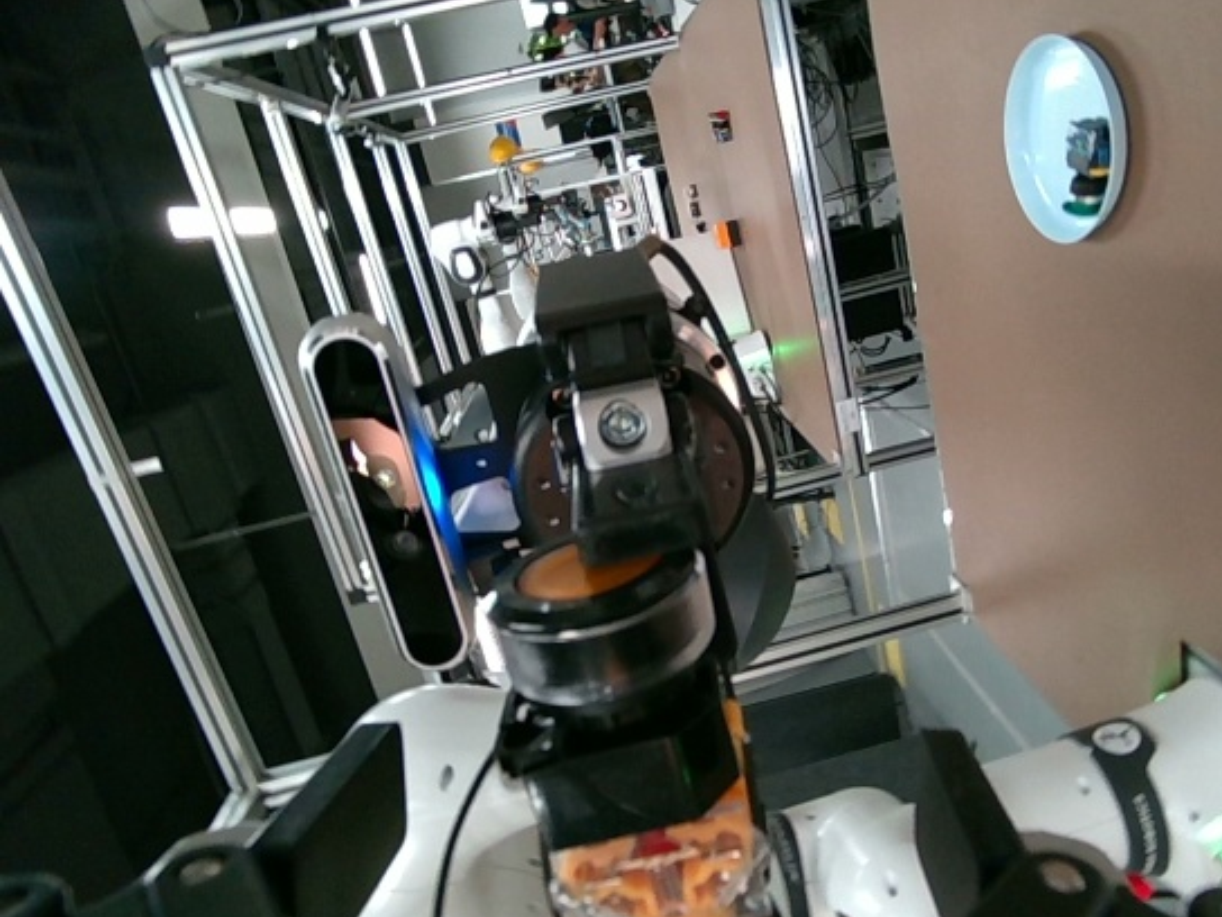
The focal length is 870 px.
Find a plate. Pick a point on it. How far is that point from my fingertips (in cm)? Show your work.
Where the fingertips would meet: pixel (666, 747), depth ≈ 16.4 cm
Plate: pixel (1065, 124), depth ≈ 79.4 cm
Forward = object depth − fingertip depth = 79.4 − 16.4 = 63.0 cm
Right of the fingertips ≈ 32.5 cm
Down from the fingertips ≈ -34.1 cm
Total distance = √(forward² + right² + down²) = √(63.0² + 32.5² + (-34.1)²) = 78.7 cm
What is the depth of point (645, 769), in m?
0.142
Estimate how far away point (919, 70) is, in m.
1.101
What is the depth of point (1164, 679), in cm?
87.1
